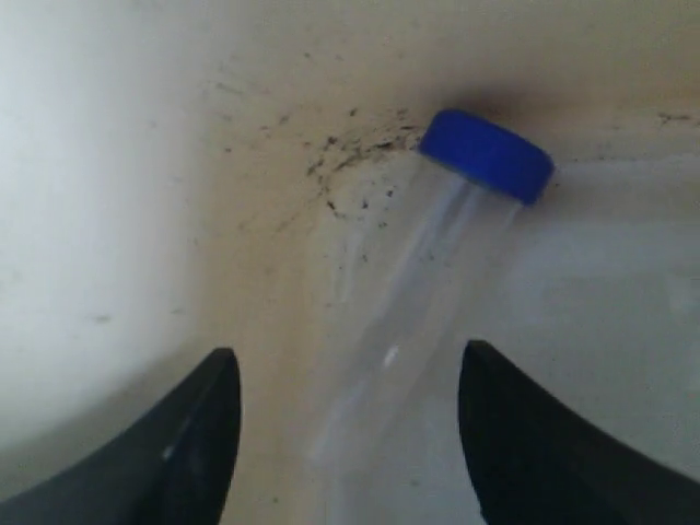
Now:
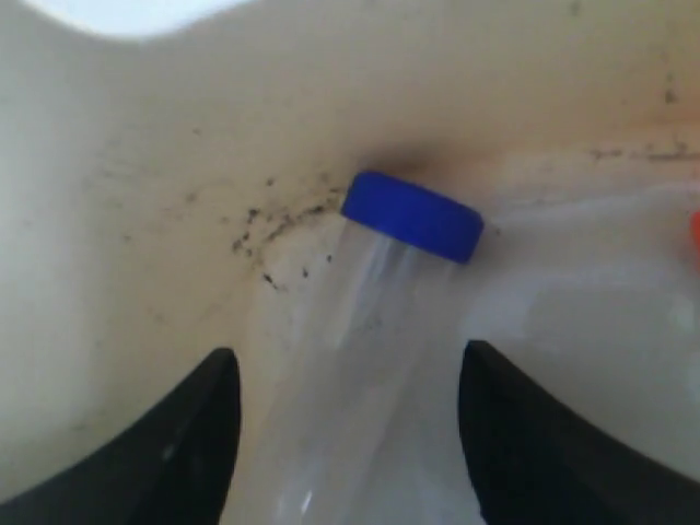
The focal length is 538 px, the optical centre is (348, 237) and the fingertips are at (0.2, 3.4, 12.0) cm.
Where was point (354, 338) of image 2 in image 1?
[409, 270]
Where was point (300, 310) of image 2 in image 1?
[356, 238]
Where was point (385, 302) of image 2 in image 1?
[443, 239]
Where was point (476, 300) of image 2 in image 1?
[528, 249]
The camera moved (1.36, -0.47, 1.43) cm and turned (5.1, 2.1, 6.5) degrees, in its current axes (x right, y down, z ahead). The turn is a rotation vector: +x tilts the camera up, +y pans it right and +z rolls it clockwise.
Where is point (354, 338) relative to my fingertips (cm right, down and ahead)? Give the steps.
Same point in image 1: (409, 270)
Lens distortion: small
Without the rotation = (409, 270) rotated by (-5.1, -2.1, -6.5) degrees = (396, 312)
Shift in x = 396 - 354 = 42 px
Pixels from centre = 396 - 348 = 48 px
Depth = (focal length × move right - pixels from centre × move ahead) / shift = (538 × 1.36 - 48 × 1.43) / 42 = (731.68 - 68.64) / 42 = 663.04 / 42 = 15.8 cm
Right of the camera = (x - centre x) × depth / focal length = (354 - 348) × 15.8 / 538 = 0.2 cm
Down from the camera = (y - centre y) × depth / focal length = (338 - 237) × 15.8 / 538 = 3.0 cm
From the fingertips = (right, down, depth) - fingertips = (0.2, 3.0, 15.8) - (0.2, 3.4, 12.0) = (0.0, -0.4, 3.8) cm
Is that point where the fingertips would close? no
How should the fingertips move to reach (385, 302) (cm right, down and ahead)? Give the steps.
Same point in image 1: (443, 239)
Lens distortion: small
Without the rotation = (443, 239) rotated by (-5.1, -2.1, -6.5) degrees = (425, 277)
Shift in x = 425 - 385 = 40 px
Pixels from centre = 425 - 348 = 77 px
Depth = (focal length × move right - pixels from centre × move ahead) / shift = (538 × 1.36 - 77 × 1.43) / 40 = (731.68 - 110.11) / 40 = 621.57 / 40 = 15.5 cm
Right of the camera = (x - centre x) × depth / focal length = (385 - 348) × 15.5 / 538 = 1.1 cm
Down from the camera = (y - centre y) × depth / focal length = (302 - 237) × 15.5 / 538 = 1.9 cm
From the fingertips = (right, down, depth) - fingertips = (1.1, 1.9, 15.5) - (0.2, 3.4, 12.0) = (0.9, -1.5, 3.5) cm
Is that point where the fingertips would close? no
